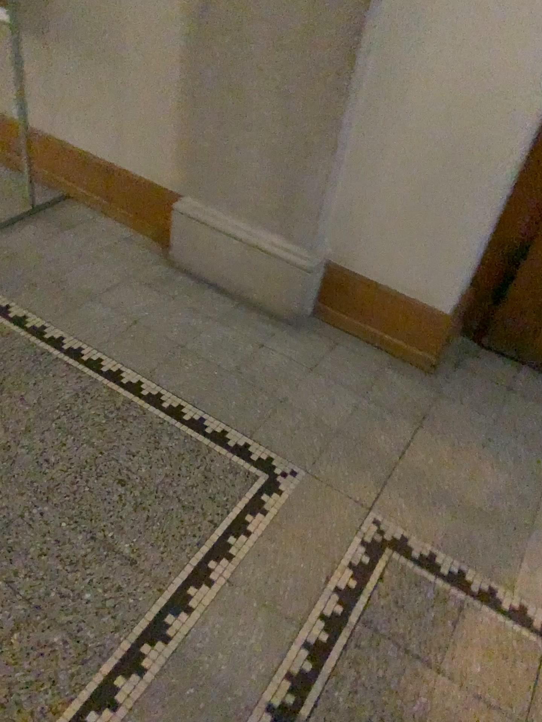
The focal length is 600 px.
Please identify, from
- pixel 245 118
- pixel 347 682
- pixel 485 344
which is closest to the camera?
pixel 347 682

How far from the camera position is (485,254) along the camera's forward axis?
6.93 ft

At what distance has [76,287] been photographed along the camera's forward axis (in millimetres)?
2197

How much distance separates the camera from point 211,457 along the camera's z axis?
1691 mm

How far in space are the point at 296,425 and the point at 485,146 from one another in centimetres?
99

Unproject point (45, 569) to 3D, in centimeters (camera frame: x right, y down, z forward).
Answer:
(-51, 49, 136)

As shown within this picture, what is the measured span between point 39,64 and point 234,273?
46.8 inches

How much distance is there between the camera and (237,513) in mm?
1559

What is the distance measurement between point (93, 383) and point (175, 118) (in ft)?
3.40

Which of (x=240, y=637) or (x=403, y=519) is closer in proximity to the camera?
(x=240, y=637)

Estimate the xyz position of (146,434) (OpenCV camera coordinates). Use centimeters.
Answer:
(-35, 23, 171)

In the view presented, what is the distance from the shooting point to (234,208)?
2139 millimetres

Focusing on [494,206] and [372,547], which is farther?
[494,206]

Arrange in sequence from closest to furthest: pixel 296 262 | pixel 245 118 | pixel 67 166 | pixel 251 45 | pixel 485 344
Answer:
1. pixel 251 45
2. pixel 245 118
3. pixel 296 262
4. pixel 485 344
5. pixel 67 166

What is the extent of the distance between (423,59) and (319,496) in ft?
4.16

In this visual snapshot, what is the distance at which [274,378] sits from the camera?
2.00 meters

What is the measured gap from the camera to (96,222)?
8.43 ft

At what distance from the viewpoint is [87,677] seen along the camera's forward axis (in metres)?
1.21

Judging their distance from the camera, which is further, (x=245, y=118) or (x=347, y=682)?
(x=245, y=118)

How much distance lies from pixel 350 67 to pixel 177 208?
0.86m

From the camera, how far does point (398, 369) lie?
7.04ft

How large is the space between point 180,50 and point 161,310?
880 millimetres

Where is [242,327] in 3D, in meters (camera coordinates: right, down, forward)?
(-0.10, -0.10, 2.18)
